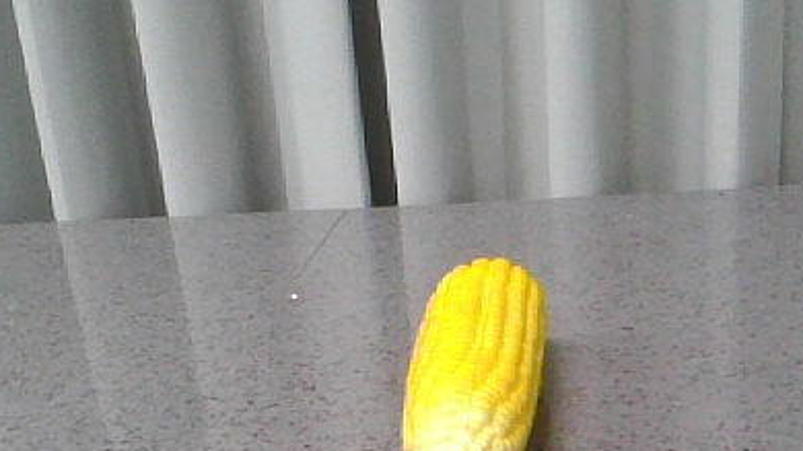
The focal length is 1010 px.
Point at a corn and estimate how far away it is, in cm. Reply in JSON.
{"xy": [476, 365], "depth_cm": 34.1}
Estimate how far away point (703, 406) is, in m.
0.40
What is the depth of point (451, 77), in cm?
72.6
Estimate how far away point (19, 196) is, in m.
0.79
